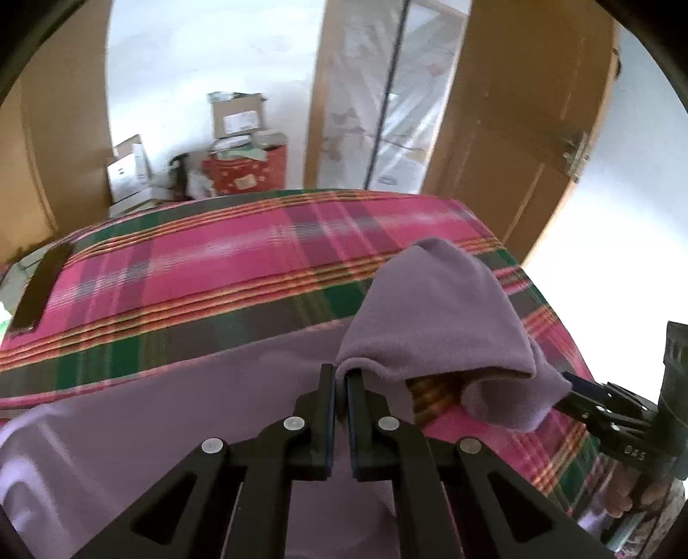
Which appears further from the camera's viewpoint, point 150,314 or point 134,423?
point 150,314

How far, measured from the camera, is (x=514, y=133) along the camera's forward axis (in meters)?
0.76

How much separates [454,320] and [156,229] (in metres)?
0.35

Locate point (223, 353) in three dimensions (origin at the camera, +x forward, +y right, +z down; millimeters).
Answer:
(185, -90, 40)

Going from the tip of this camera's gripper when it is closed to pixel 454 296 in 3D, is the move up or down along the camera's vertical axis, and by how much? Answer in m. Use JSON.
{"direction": "up", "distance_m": 0.038}

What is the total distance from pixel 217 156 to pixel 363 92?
35.77 inches

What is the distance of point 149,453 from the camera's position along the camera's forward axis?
0.398 feet

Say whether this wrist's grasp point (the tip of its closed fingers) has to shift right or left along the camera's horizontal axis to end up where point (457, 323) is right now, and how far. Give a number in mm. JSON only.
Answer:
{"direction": "right", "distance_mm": 75}

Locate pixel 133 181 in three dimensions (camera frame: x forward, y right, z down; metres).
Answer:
(0.779, -0.895, -0.518)

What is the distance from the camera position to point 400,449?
0.07m

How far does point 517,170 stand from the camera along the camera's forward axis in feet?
2.61

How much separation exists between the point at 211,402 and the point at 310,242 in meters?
0.19

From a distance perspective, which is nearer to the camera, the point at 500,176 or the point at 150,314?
the point at 150,314

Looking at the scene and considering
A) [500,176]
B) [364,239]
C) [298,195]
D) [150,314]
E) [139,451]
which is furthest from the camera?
[500,176]

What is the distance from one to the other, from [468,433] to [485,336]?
8.0cm

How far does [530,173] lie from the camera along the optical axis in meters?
0.72

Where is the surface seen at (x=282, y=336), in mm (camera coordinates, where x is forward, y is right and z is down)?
(204, -46, 28)

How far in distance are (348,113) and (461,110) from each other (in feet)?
2.12

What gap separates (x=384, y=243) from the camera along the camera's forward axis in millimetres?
305

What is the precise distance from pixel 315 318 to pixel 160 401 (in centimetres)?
14.4

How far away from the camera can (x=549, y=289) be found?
2.650 feet

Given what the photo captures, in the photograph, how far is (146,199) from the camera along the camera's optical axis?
2.616ft

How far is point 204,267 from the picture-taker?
0.24 m

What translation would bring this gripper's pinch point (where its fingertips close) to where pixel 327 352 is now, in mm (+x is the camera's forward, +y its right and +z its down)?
(69, -10, 4)

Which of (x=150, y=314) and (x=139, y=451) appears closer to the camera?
(x=139, y=451)

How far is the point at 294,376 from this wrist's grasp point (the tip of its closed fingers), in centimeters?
6.5

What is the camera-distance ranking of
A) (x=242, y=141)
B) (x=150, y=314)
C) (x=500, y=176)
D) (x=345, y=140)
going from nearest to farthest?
(x=150, y=314), (x=242, y=141), (x=500, y=176), (x=345, y=140)
